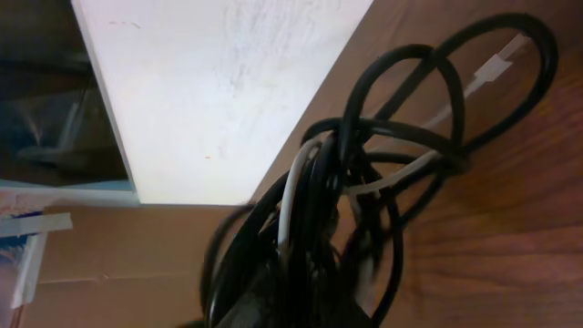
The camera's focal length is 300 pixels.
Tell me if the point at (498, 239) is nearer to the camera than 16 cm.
no
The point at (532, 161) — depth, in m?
0.19 m
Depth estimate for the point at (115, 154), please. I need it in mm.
791 mm
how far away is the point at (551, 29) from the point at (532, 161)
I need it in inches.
3 in
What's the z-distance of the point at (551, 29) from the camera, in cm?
19 cm
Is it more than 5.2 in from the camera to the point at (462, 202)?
yes
